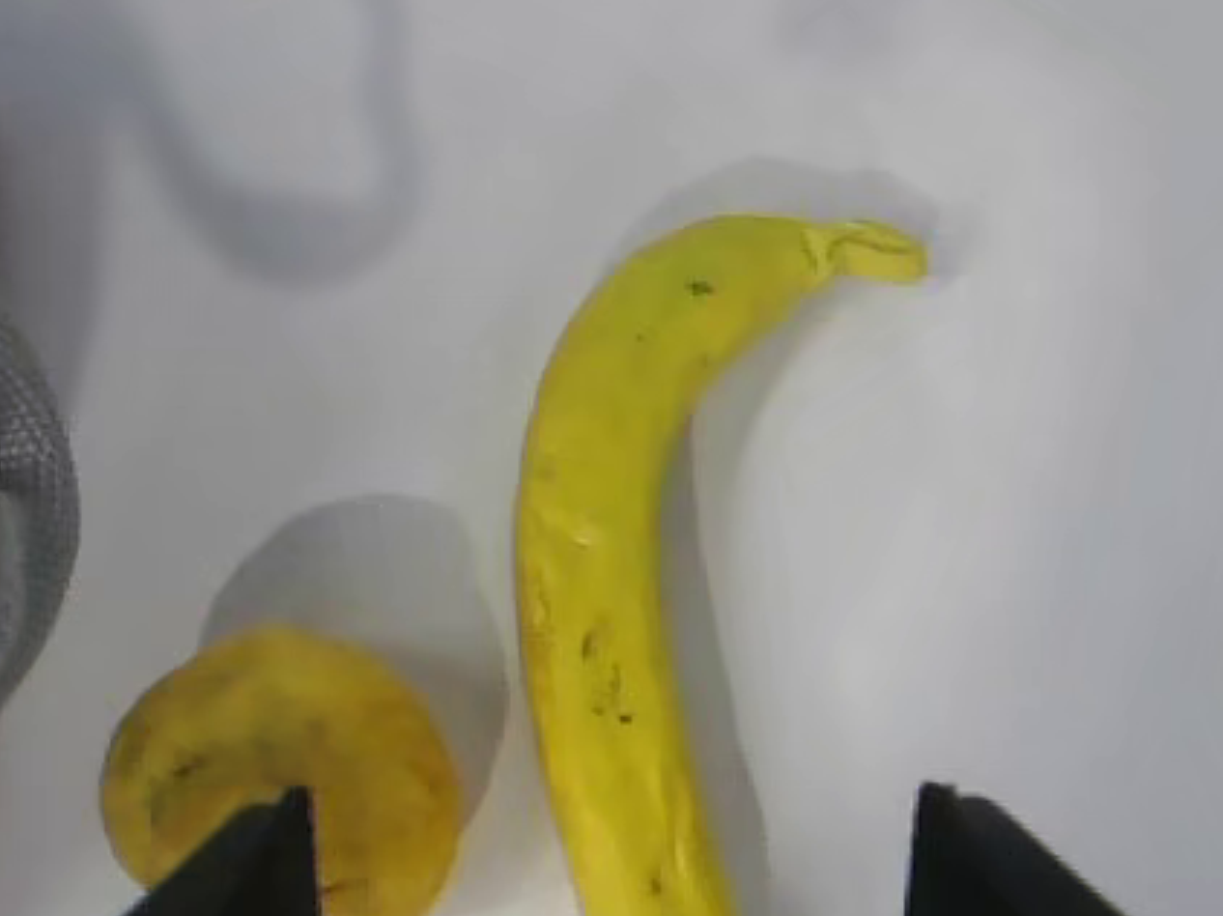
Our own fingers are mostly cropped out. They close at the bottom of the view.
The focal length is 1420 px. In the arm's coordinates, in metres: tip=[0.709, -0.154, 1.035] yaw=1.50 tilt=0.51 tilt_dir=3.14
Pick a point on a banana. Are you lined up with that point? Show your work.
Banana: at (668, 320)
Where the gripper would land: (623, 783)
Error right in the image ≈ 0.010 m
Error up in the image ≈ 0.098 m
Image right, in the arm's axes = (cos(yaw), sin(yaw)) = (cos(1.50), sin(1.50)) = (0.071, 0.997)
Image up, in the arm's axes = (-sin(yaw), cos(yaw)) = (-0.997, 0.071)
Move = error right × image right + error up × image up = 0.010 × (0.071, 0.997) + 0.098 × (-0.997, 0.071) = (-0.097, 0.017) m
Target = tip + move = (0.709, -0.154) + (-0.097, 0.017) = (0.612, -0.137) m
Length of the move = √((-0.097)² + 0.017²) = 0.098 m
Lined up (within 0.02 m)? 0.098 ≥ 0.02, so no
